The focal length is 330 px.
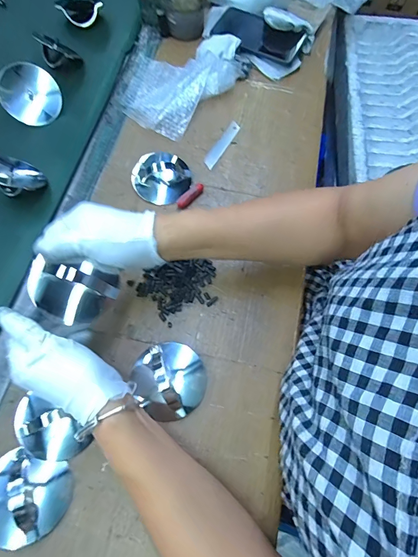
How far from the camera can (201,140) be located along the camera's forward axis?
1.744 feet

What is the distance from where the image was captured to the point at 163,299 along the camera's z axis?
419 mm

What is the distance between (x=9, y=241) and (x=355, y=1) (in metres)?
0.794

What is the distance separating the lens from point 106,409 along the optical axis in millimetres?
286

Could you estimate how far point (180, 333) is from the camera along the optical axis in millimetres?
405

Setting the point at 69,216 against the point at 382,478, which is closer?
the point at 382,478

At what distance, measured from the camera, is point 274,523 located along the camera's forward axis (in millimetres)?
336

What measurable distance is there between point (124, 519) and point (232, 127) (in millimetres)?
541

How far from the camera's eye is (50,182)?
0.485m

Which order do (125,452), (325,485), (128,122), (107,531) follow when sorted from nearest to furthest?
(325,485), (125,452), (107,531), (128,122)

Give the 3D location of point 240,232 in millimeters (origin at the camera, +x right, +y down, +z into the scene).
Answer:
(32, -48, 349)

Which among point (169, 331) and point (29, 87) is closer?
point (169, 331)

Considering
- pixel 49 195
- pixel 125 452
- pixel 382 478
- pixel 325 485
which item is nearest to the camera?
pixel 382 478

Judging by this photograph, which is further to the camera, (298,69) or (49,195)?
(298,69)

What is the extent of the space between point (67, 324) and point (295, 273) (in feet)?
0.933

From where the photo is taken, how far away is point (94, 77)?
59.0 cm

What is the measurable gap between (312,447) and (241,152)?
0.433 m

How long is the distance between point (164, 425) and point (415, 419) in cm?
26.5

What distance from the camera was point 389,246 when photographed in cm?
24.5

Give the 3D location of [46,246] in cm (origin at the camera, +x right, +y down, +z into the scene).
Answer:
(-15.7, -3.1, 32.2)

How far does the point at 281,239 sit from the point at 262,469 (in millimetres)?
247

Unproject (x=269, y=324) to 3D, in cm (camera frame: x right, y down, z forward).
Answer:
(7.6, 5.8, 41.8)

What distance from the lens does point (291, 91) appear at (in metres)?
0.582
